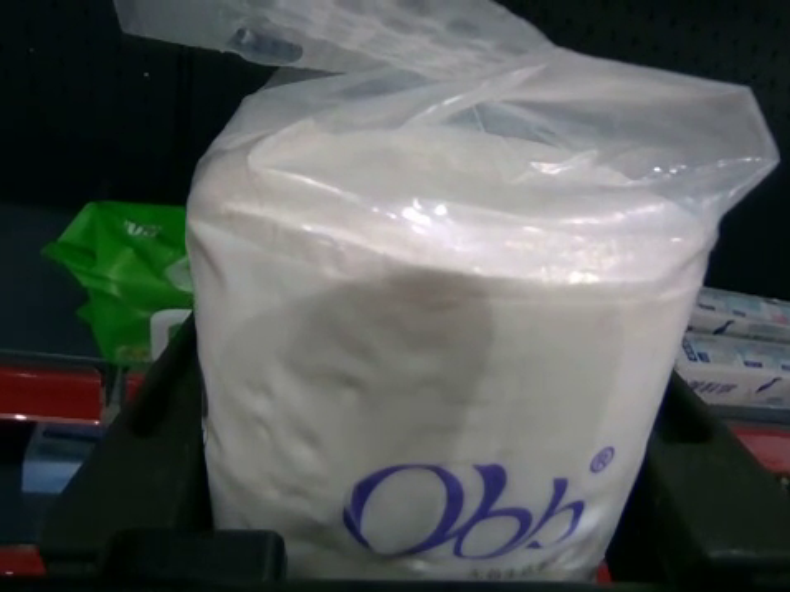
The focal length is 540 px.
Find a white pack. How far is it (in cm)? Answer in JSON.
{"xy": [741, 371], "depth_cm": 43.9}
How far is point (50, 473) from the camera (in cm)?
67.8
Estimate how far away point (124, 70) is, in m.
0.473
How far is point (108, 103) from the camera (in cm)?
48.8
